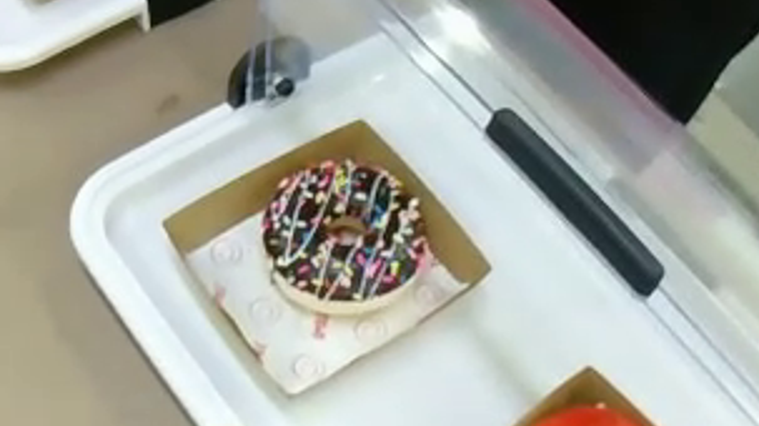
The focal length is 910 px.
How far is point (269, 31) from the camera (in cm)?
49.7
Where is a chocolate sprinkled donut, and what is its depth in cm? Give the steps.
Location: (341, 224)
Opposite edges: (264, 236), (424, 236)
Size in pixels = 424 - 264 = 160 px
True size ≈ 9.0 cm
Distance from the camera = focal length · true size / size in pixels = 910 · 9.0 / 160 = 51.2 cm
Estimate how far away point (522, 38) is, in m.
0.390
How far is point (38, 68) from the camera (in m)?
0.559
